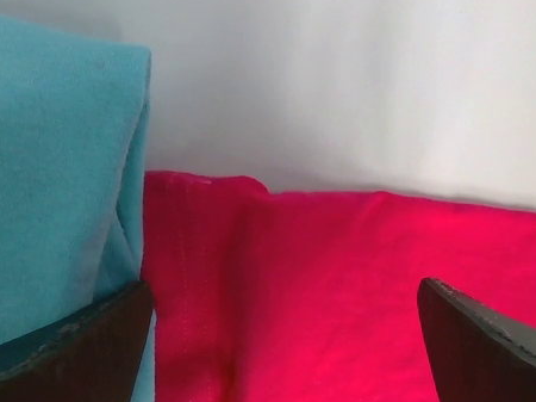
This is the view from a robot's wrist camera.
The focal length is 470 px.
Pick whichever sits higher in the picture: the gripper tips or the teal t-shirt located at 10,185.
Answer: the teal t-shirt located at 10,185
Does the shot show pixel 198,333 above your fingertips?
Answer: nope
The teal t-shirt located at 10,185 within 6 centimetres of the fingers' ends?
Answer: nope
